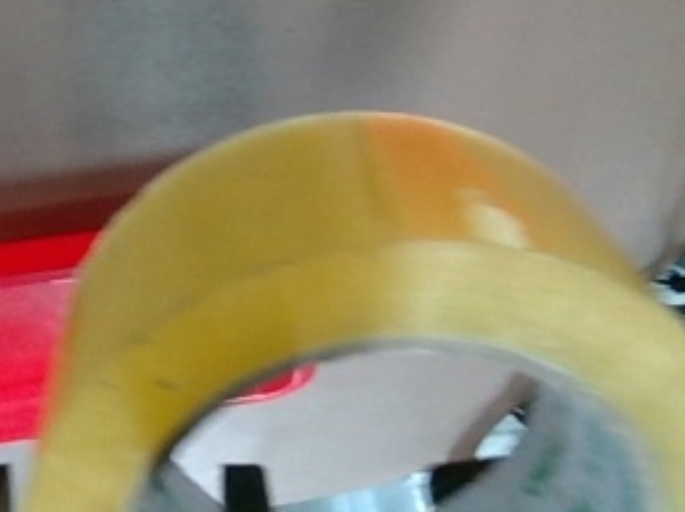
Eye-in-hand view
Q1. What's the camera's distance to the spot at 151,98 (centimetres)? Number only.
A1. 39.7

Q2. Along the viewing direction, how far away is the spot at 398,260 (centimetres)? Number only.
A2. 13.7

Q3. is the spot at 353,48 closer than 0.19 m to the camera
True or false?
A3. False

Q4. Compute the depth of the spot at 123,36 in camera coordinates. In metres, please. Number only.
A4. 0.355

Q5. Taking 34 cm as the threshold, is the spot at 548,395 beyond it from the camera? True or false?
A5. False

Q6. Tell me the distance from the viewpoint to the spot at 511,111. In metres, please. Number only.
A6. 0.482

